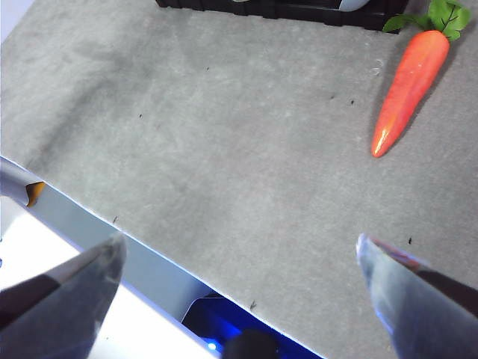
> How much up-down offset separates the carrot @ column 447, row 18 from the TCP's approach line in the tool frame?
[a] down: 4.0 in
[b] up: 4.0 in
[b]
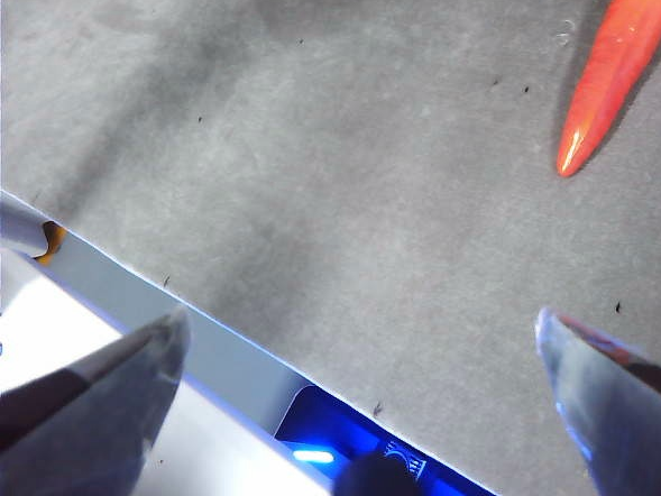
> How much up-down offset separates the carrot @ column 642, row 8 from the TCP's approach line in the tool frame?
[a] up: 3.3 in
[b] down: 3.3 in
[a]
